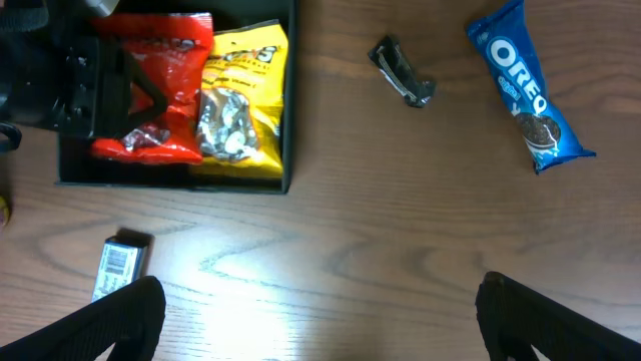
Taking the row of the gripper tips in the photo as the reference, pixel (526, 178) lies above it.
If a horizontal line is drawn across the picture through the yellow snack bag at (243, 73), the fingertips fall below it.
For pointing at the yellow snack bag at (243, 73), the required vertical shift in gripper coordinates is up.
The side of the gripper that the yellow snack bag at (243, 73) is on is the left.
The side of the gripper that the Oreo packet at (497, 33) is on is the right.
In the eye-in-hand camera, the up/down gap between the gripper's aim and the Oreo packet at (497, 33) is 0.069 metres up.
